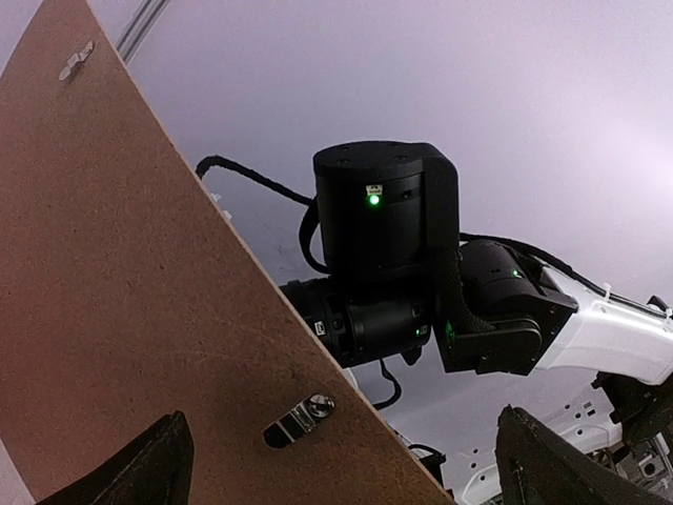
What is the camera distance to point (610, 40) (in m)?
0.354

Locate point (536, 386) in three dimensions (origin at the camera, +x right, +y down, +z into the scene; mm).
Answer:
(309, 206, 494)

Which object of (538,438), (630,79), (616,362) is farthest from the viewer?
(630,79)

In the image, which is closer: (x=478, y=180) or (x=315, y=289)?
(x=315, y=289)

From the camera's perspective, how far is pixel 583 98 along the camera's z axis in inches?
15.31

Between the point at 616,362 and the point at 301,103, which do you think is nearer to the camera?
the point at 616,362

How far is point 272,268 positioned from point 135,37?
0.470 meters

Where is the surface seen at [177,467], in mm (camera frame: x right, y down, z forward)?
(-46, 62, 89)

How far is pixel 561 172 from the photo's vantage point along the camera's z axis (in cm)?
42.4

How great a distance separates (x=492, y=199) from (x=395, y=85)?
19.6 centimetres

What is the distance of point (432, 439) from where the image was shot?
56.8 centimetres

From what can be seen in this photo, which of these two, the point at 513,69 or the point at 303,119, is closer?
the point at 513,69

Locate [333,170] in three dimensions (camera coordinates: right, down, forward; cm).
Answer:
(-0.2, -3.9, 17.3)

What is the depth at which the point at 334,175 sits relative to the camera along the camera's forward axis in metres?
0.174

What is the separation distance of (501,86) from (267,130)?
1.073 ft

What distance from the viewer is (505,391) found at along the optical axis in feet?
1.676

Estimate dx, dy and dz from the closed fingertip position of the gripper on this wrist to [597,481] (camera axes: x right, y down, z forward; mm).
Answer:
(51, -5, -42)

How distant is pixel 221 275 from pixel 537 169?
0.457 meters

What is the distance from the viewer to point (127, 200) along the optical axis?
4.32 inches

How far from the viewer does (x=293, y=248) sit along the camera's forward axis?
1.774 feet

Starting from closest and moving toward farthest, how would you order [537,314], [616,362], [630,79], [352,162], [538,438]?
1. [538,438]
2. [352,162]
3. [537,314]
4. [616,362]
5. [630,79]

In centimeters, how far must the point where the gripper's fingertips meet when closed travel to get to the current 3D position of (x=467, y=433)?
56.1

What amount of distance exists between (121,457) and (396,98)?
1.567 ft

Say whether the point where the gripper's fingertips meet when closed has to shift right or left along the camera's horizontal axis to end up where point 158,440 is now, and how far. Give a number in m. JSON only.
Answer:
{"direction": "left", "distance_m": 0.048}

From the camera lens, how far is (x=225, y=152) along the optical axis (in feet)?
1.742

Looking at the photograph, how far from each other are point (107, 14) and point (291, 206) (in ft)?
1.436

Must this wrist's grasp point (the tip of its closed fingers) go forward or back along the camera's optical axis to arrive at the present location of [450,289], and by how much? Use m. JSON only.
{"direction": "forward", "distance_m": 0.099}
